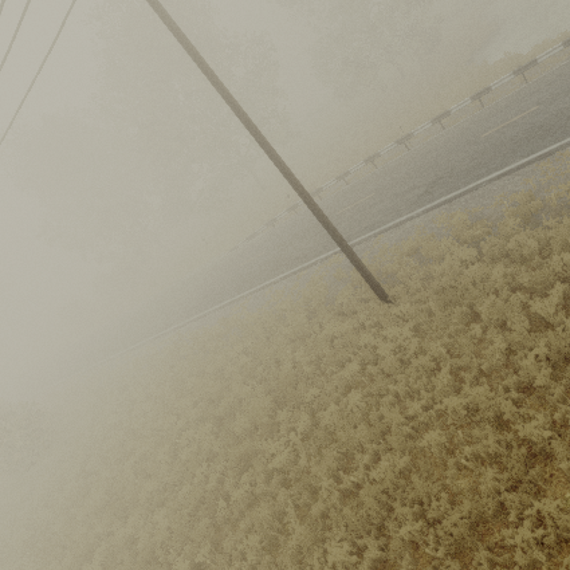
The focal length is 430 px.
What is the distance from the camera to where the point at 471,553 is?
6.89 meters

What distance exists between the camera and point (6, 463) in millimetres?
22510

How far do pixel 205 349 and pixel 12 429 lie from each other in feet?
38.3

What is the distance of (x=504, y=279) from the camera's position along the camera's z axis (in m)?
10.4

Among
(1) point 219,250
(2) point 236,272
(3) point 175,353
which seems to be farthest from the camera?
(1) point 219,250

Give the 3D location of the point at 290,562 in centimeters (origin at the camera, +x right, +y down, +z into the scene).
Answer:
(12, 544, 872)

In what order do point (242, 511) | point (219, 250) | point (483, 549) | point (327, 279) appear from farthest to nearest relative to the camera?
1. point (219, 250)
2. point (327, 279)
3. point (242, 511)
4. point (483, 549)

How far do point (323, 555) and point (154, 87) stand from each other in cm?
3447

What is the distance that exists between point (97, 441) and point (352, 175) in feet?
63.9

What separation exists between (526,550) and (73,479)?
1723 cm

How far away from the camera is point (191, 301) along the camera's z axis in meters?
27.0

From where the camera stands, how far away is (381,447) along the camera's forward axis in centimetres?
934

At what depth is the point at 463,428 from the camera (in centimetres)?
857

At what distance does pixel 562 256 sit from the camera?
937 centimetres

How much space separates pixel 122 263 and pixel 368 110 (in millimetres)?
26830

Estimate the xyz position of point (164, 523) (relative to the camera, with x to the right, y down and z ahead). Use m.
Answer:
(-3.27, 6.47, 12.15)

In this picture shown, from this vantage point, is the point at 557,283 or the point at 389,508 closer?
the point at 389,508

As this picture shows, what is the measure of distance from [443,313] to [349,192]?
43.4 feet

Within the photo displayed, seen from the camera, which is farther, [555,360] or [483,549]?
[555,360]

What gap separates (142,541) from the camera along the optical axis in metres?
12.1

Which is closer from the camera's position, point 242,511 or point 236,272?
point 242,511
